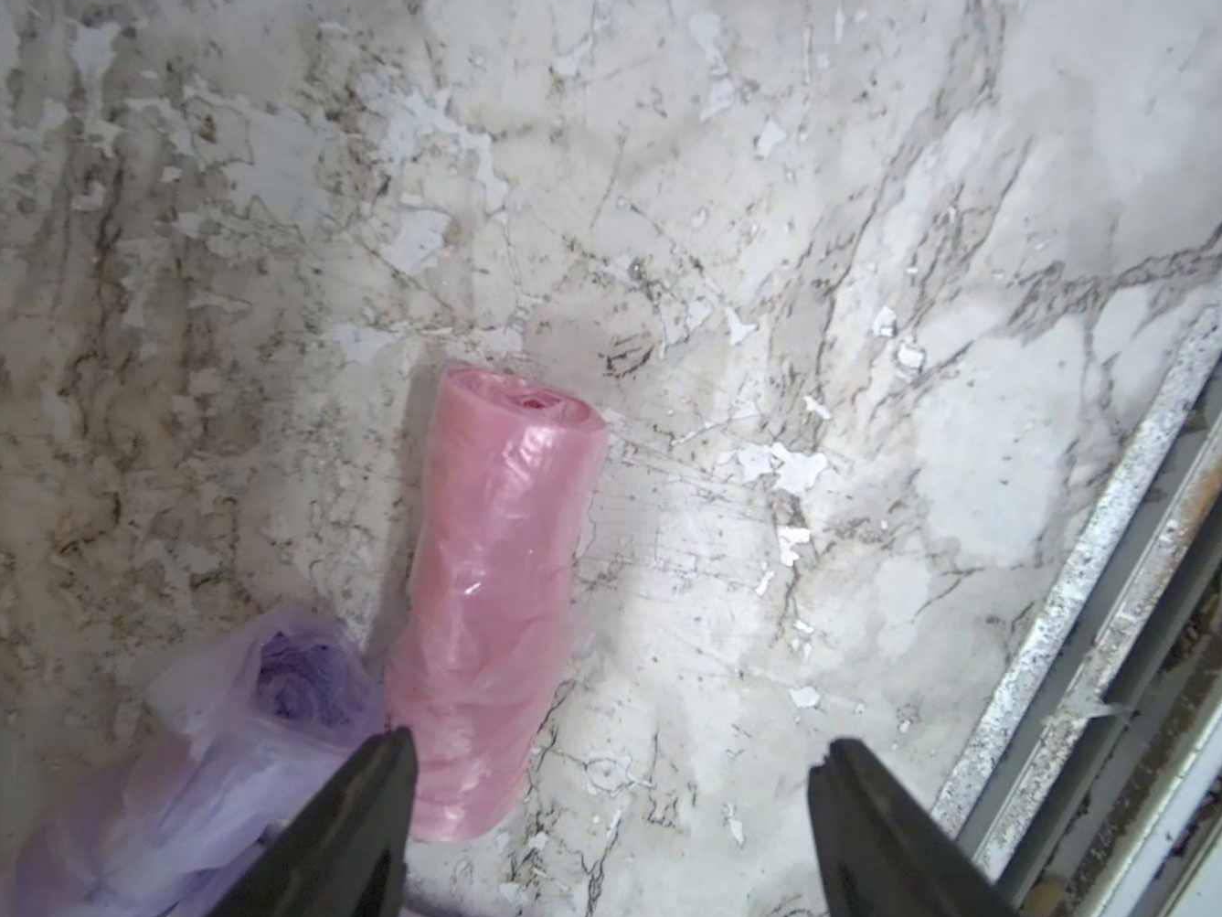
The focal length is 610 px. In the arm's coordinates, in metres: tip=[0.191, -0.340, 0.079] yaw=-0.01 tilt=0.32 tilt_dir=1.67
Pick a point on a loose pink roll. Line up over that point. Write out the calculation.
Loose pink roll: pixel (496, 595)
Spot straight below the gripper: (613, 580)
Gap right in the picture ≈ -0.023 m
Gap up in the picture ≈ 0.010 m (as if seen from straight overhead; perspective puts the point's pixel below the landing spot)
Picture right, in the arm's axes = (cos(yaw), sin(yaw)) = (cos(-0.01), sin(-0.01)) = (1.000, -0.010)
Picture up, in the arm's axes = (-sin(yaw), cos(yaw)) = (0.010, 1.000)
Move = gap right * picture right + gap up * picture up = -0.023 * (1.000, -0.010) + 0.010 * (0.010, 1.000) = (-0.023, 0.010) m
New position = tip + move = (0.191, -0.340) + (-0.023, 0.010) = (0.168, -0.330) m
Length of the move = sqrt((-0.023)^2 + 0.010^2) = 0.025 m
Lined up to begin with (within 0.02 m)? 0.025 >= 0.02, so no
